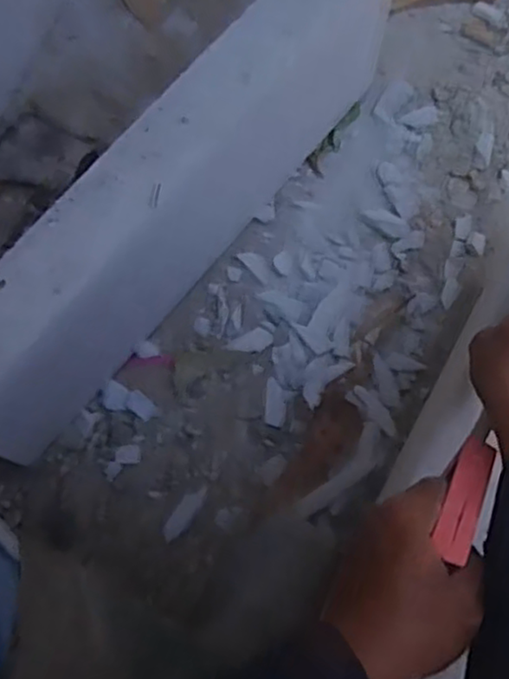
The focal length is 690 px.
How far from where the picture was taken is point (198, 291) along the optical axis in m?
0.755

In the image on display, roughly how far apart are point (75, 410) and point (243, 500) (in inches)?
7.83

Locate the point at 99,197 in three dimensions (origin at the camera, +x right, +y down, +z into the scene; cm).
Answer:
(-12.8, -11.8, 56.5)

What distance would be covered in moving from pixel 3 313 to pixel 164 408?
0.243m

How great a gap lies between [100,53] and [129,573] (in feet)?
2.013

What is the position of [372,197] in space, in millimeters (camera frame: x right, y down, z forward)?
(137, -166, 810)

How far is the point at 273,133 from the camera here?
2.326 feet

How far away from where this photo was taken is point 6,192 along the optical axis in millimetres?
783

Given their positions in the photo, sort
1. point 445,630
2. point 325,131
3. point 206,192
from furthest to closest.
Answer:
1. point 325,131
2. point 206,192
3. point 445,630

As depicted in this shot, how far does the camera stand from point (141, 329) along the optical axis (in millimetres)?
732

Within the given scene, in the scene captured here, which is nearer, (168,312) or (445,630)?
(445,630)

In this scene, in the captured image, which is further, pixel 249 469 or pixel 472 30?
pixel 472 30

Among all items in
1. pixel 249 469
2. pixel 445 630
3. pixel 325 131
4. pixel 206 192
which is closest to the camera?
pixel 445 630

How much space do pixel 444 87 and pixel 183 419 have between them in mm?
512

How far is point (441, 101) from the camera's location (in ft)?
2.779

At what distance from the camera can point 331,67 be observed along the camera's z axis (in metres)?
0.727

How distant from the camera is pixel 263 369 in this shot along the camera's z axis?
746 millimetres

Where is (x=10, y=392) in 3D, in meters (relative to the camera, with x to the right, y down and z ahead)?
(-0.198, 0.043, 0.557)

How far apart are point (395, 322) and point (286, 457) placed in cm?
19.3

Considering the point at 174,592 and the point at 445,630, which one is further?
the point at 174,592

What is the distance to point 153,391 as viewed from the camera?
740 mm

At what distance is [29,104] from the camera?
808 millimetres

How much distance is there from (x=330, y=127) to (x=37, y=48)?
1.153ft
